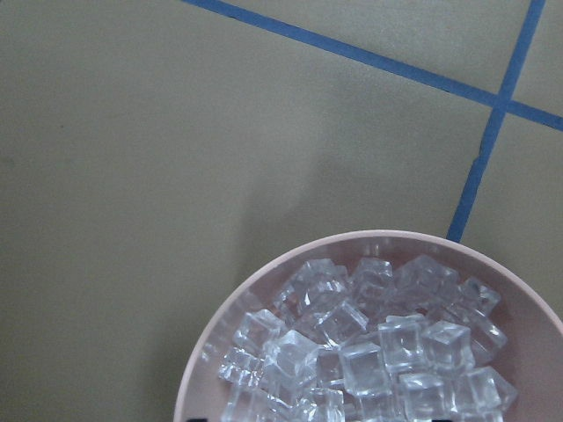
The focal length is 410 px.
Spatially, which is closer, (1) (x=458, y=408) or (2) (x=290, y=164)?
(1) (x=458, y=408)

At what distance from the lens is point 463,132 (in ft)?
0.981

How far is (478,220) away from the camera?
292 mm

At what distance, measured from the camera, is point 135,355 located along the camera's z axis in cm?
29.5

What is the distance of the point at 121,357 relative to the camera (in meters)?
0.296

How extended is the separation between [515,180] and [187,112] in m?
0.247

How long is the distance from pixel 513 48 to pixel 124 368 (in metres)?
0.372

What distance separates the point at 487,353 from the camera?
0.761ft

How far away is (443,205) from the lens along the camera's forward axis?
0.294m

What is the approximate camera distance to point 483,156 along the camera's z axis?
29.6 cm

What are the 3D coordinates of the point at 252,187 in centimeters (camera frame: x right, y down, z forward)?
(-2.2, -1.6, 30.3)

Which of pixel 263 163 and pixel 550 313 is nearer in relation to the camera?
pixel 550 313

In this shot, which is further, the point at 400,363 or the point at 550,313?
the point at 400,363

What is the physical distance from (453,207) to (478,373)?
0.117 metres

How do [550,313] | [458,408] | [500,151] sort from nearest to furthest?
[550,313], [458,408], [500,151]

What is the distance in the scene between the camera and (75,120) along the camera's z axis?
315 millimetres

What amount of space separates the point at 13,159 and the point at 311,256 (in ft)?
0.826

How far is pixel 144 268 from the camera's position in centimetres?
30.1

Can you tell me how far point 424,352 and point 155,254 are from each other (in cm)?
19.5

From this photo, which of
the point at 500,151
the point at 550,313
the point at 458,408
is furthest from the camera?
the point at 500,151

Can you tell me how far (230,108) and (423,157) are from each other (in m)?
0.148

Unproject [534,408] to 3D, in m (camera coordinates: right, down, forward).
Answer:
(0.140, 0.111, 0.225)

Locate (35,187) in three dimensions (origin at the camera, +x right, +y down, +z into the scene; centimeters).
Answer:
(-18.9, -1.7, 31.1)
